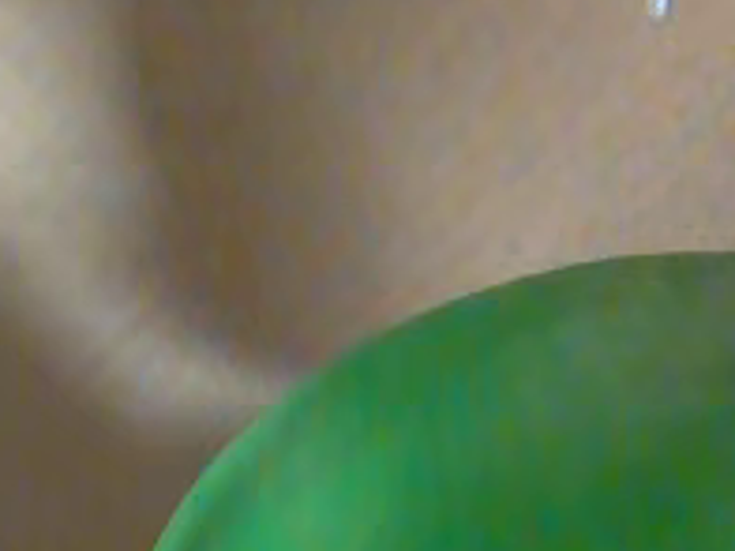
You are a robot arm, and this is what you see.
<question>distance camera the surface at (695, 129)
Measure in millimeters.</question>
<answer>143 mm.</answer>
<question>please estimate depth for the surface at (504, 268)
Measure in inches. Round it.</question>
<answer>6 in.</answer>
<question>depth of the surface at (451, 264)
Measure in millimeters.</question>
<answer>145 mm.</answer>
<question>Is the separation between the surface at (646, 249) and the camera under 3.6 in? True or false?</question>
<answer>False.</answer>
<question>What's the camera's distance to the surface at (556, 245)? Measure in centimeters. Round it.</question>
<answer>15 cm.</answer>
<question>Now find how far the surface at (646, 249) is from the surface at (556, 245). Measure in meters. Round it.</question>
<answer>0.01 m.</answer>
